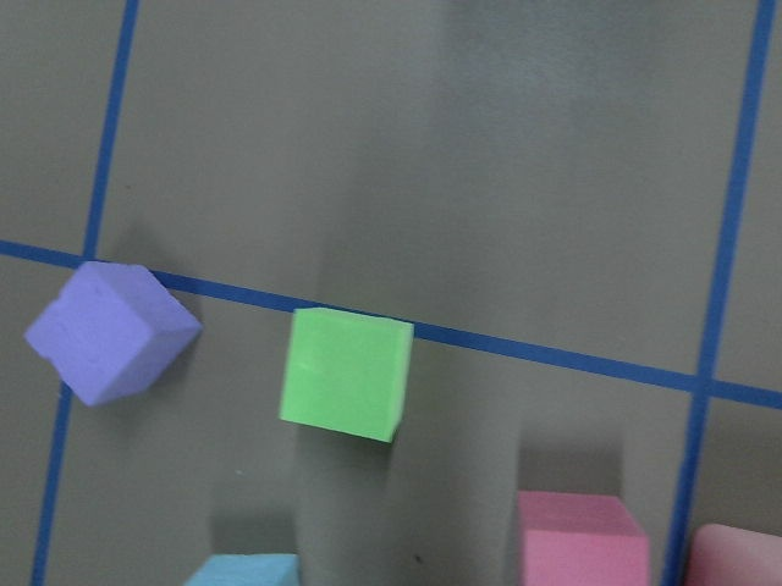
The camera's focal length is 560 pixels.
> How wide do my fingers need to spread to hold the block at (113, 330)? I need it in cm. Roughly is fine. Digits only.
8
> Let me know the depth of the block at (113, 330). I need it in cm. Roughly is fine. Digits only.
32
